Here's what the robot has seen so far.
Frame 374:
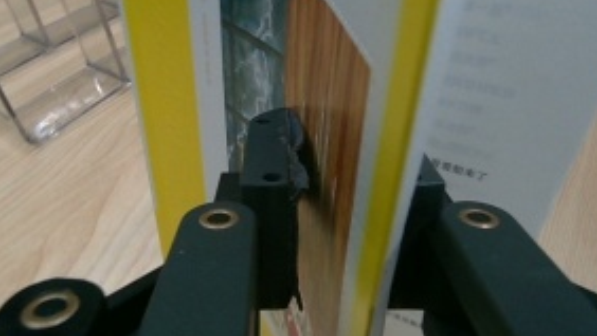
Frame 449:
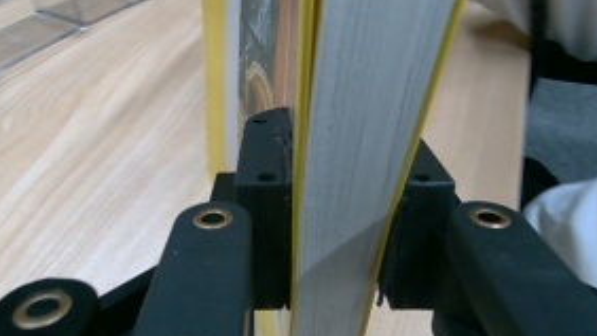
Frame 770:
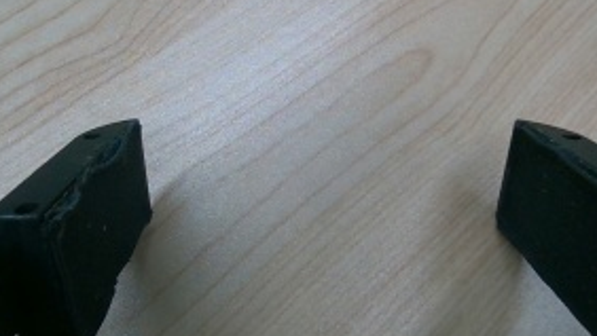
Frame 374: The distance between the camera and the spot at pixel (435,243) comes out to 79mm.
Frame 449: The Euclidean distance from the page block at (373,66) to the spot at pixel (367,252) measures 36mm.
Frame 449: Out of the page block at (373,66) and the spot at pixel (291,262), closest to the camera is the page block at (373,66).
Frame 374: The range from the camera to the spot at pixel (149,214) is 249mm.
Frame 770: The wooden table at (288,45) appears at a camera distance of 119mm.
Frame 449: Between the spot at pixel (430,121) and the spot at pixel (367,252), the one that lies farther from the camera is the spot at pixel (430,121).
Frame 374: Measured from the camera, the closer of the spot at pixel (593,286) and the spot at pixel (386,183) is the spot at pixel (386,183).
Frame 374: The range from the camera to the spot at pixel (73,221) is 246mm.
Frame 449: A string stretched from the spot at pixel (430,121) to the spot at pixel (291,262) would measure 213mm.
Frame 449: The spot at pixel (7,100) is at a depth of 274mm.
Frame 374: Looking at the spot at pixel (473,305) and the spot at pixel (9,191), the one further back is the spot at pixel (9,191).
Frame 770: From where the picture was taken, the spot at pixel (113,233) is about 79mm away.
